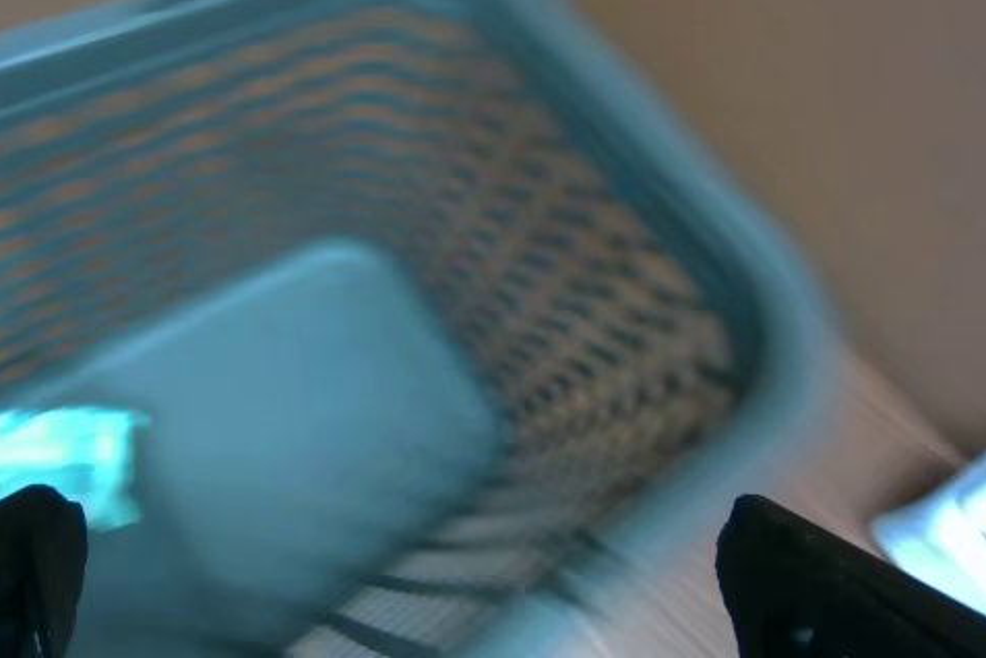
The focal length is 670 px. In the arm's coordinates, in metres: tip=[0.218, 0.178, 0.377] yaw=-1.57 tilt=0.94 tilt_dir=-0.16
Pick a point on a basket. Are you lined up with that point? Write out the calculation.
Basket: at (294, 203)
Where the gripper would land if lowered straight down: (263, 601)
Offset right in the image ≈ -0.007 m, after correcting for the viewing angle (in raw pixels, the point is right of the landing spot)
Offset up in the image ≈ 0.242 m
Image right, in the arm's axes = (cos(yaw), sin(yaw)) = (cos(-1.57), sin(-1.57)) = (0.001, -1.000)
Image up, in the arm's axes = (-sin(yaw), cos(yaw)) = (1.000, 0.001)
Move = offset right · image right + offset up · image up = -0.007 · (0.001, -1.000) + 0.242 · (1.000, 0.001) = (0.242, 0.007) m
Target = tip + move = (0.218, 0.178) + (0.242, 0.007) = (0.460, 0.185) m
Length of the move = √(0.242² + 0.007²) = 0.242 m
Lined up (within 0.02 m)? 0.242 ≥ 0.02, so no
